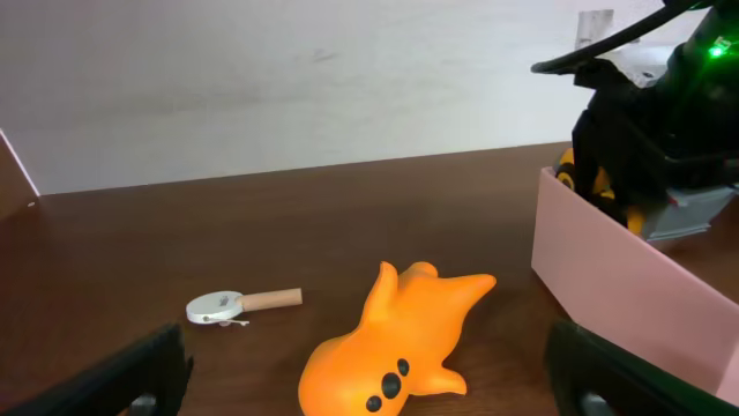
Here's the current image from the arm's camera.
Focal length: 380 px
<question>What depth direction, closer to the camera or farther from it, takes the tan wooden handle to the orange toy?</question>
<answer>closer</answer>
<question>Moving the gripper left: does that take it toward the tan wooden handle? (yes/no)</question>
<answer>yes</answer>
